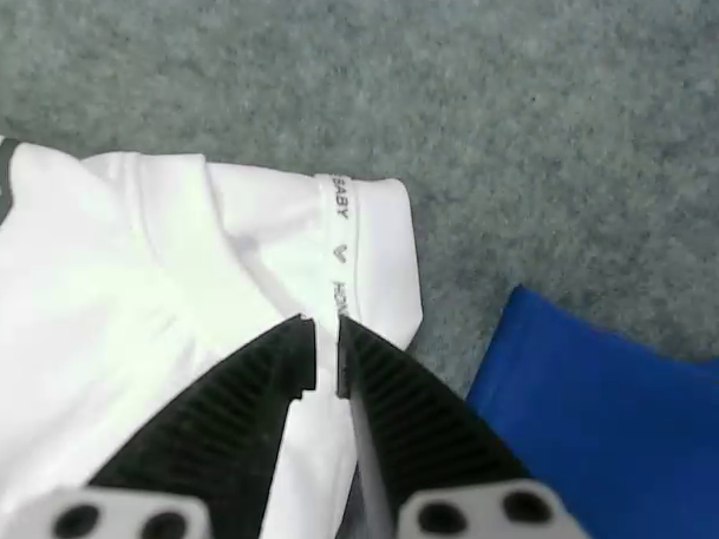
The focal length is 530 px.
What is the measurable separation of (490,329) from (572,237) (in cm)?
4.3

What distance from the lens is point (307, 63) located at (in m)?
0.171

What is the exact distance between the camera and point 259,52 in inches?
6.66

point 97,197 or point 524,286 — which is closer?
point 97,197

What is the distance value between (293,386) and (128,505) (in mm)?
51

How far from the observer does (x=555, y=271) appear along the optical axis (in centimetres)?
19.1

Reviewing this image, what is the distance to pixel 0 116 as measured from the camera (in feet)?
0.535

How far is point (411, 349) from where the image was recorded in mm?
189

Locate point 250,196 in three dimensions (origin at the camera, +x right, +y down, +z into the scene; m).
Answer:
(-0.033, -0.022, 0.164)

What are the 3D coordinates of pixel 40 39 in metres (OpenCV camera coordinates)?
(-0.097, -0.070, 0.161)

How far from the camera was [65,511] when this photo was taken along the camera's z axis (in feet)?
0.240

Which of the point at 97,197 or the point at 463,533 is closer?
the point at 463,533

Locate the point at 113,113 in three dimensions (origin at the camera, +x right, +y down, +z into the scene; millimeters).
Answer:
(-77, -49, 167)

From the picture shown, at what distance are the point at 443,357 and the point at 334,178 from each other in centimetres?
7.4

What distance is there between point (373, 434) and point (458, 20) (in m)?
0.139

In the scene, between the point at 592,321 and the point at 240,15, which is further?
the point at 592,321

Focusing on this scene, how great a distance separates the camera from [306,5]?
16.9cm

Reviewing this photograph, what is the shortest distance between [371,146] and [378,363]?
0.287 ft

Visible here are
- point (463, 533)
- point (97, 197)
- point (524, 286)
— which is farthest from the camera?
point (524, 286)

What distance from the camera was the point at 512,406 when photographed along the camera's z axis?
17.7 centimetres

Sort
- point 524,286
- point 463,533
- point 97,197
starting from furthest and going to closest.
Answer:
1. point 524,286
2. point 97,197
3. point 463,533

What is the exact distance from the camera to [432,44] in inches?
6.89

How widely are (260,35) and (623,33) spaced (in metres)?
0.120
